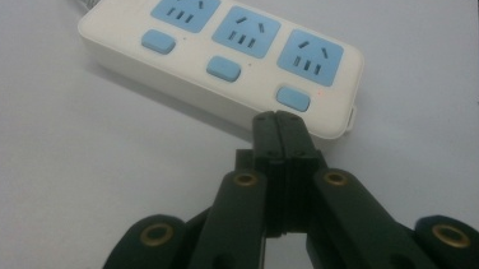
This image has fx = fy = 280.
> What's the power strip's width, in millimetres? Leave out the unit.
72
> Okay, and how long is the power strip, in millimetres? Leave out the unit.
163
> depth from camera for the power strip
Answer in millimetres. Leave out the unit.
159
